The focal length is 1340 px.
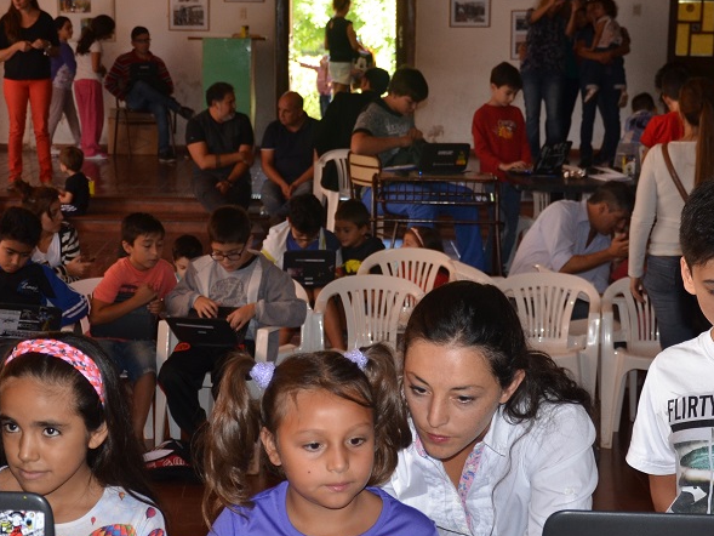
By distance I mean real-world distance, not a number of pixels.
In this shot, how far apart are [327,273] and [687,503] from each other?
3.68 metres

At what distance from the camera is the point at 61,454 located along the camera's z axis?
93.2 inches

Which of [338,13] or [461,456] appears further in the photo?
[338,13]

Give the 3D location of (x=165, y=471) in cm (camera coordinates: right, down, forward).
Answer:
(-76, 80, 528)

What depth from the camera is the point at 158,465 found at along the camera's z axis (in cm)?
527

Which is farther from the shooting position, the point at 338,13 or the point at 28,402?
the point at 338,13

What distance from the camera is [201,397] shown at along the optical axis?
574 cm

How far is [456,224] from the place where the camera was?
8.12m

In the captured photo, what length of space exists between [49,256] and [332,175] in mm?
2845

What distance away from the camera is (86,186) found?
9894 millimetres

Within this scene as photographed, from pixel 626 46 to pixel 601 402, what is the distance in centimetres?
694

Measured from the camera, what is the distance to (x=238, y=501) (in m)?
2.29

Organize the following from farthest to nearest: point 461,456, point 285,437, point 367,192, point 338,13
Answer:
point 338,13 → point 367,192 → point 461,456 → point 285,437

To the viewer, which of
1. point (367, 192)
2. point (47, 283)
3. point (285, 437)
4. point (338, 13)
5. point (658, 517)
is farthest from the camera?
point (338, 13)

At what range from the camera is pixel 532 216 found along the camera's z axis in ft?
35.3

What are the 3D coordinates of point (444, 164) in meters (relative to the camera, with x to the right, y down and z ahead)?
(0.50, -0.59, 7.75)

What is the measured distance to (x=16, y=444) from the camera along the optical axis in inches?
93.1

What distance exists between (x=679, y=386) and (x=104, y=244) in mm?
7599

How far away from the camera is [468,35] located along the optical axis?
554 inches

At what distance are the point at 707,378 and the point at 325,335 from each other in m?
3.53

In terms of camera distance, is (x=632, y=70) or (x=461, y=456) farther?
(x=632, y=70)

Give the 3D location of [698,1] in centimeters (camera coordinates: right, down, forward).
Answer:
(354, -275, 1402)

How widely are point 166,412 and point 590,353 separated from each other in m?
1.89
